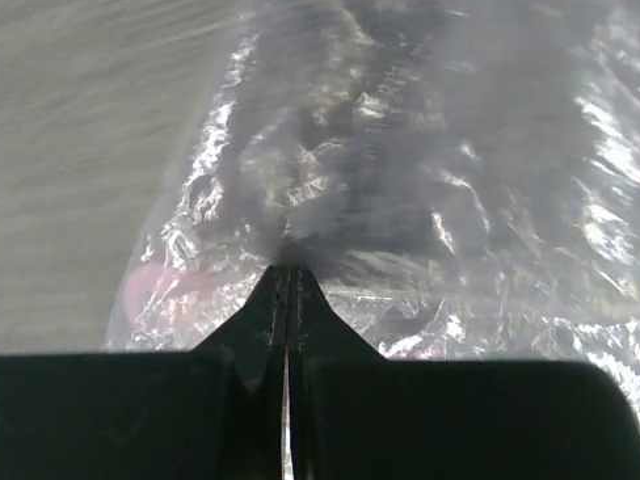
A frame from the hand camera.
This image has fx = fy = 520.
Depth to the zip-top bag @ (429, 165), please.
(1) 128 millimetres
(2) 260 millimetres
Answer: 1
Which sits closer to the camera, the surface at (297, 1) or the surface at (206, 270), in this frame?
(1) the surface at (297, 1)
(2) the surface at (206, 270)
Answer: 1
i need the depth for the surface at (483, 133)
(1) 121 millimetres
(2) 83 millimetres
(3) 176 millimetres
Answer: 1
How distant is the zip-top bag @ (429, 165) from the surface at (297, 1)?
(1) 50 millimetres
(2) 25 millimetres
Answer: 1
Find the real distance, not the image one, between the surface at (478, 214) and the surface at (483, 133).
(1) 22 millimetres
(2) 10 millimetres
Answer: 1
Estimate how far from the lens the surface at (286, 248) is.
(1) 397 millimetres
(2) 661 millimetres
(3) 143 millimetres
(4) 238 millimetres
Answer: 3
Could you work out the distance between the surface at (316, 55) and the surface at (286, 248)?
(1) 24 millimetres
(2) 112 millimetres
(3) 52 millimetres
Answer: 3
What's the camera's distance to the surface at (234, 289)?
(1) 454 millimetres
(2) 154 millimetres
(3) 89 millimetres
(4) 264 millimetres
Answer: 2
